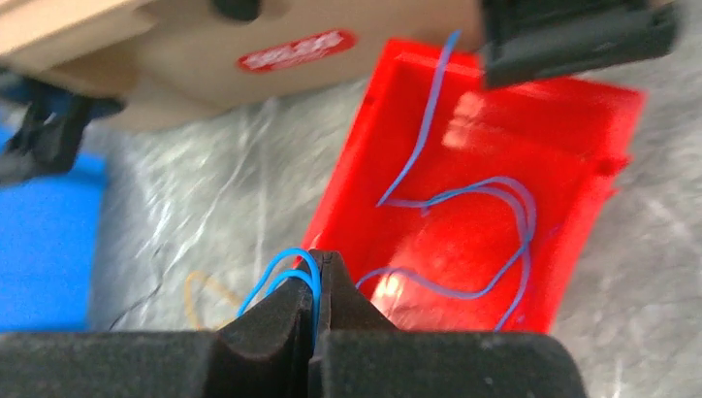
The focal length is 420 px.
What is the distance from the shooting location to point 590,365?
231mm

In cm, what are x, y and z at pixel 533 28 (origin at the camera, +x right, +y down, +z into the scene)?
(5.5, -5.1, 12.9)

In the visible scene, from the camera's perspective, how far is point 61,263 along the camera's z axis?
35.2 cm

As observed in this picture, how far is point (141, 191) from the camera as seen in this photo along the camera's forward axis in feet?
1.229

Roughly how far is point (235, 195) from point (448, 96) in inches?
7.41

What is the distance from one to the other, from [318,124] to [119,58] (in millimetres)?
138

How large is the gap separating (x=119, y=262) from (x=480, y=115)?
0.328m

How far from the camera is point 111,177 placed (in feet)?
1.284

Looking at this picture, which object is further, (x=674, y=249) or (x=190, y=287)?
(x=190, y=287)

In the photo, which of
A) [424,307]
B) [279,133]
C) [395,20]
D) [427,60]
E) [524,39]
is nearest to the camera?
[524,39]

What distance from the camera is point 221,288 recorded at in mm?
327

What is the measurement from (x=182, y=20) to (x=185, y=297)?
219 mm

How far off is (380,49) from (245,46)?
0.271 feet

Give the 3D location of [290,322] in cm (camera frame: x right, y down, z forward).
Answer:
(-1.2, 2.4, 8.1)

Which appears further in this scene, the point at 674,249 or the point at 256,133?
the point at 256,133

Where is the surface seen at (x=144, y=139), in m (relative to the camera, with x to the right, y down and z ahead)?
(-0.191, -0.055, 0.383)

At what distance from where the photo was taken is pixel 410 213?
27.5cm

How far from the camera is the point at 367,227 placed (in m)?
0.260

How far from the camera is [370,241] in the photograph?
270 millimetres

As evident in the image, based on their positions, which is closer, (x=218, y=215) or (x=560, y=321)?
(x=560, y=321)

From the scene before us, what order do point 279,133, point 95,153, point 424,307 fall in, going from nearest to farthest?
point 424,307
point 279,133
point 95,153

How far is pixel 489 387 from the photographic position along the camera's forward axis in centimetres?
3.0

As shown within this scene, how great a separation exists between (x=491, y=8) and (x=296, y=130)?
0.662ft
